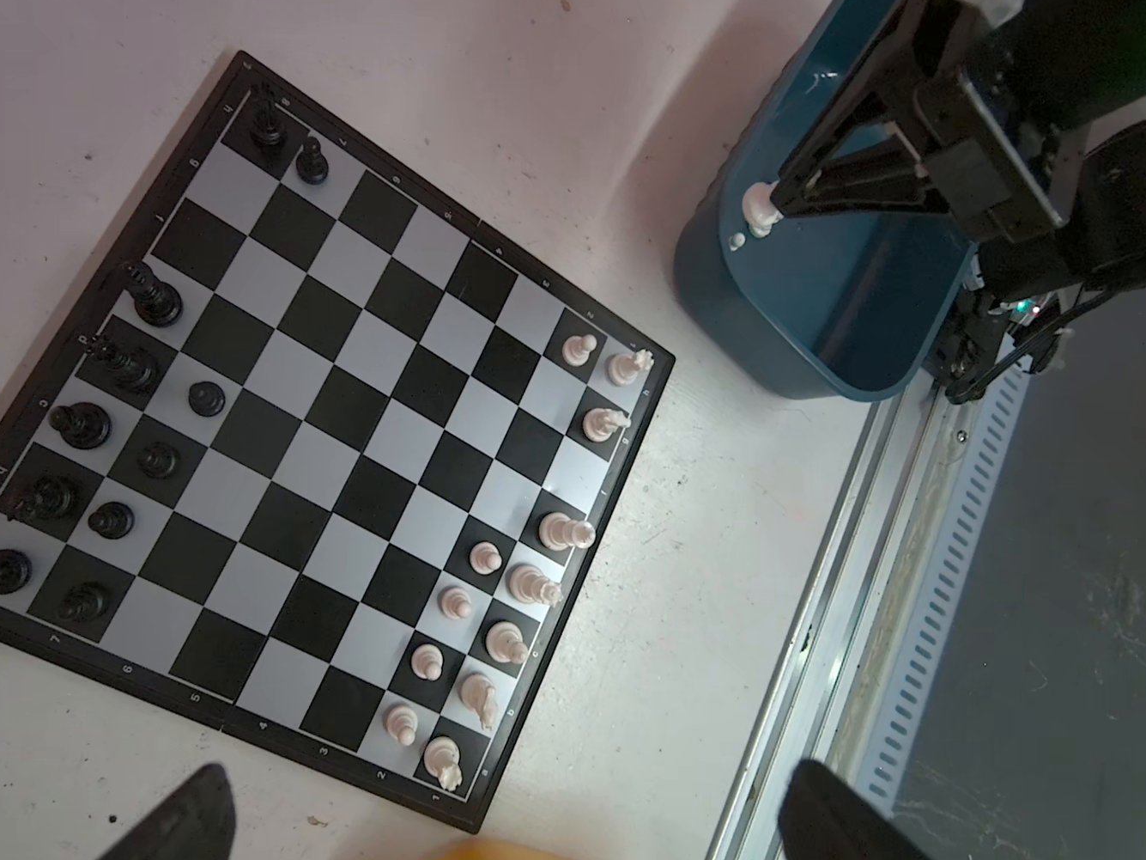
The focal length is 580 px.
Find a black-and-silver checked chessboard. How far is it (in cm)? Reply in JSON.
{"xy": [376, 326], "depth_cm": 30.3}
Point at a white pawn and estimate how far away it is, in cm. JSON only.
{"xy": [577, 348], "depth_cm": 32.7}
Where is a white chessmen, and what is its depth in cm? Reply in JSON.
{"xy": [565, 534], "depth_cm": 29.7}
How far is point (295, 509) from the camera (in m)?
0.29
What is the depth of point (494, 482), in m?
0.32
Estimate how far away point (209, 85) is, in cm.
30.0
